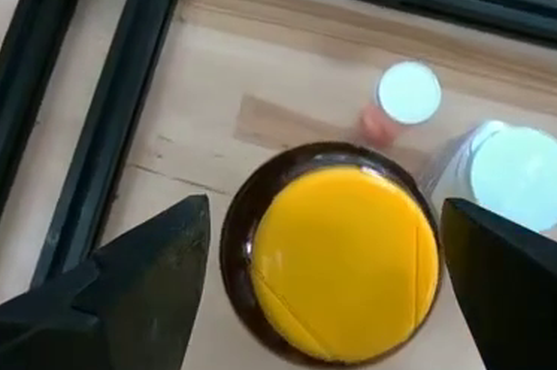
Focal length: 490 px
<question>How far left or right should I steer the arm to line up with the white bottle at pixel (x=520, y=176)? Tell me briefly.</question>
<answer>7.2 centimetres right or so.</answer>
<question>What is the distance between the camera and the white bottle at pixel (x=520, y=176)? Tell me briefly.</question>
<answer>Maybe 17.3 centimetres.</answer>
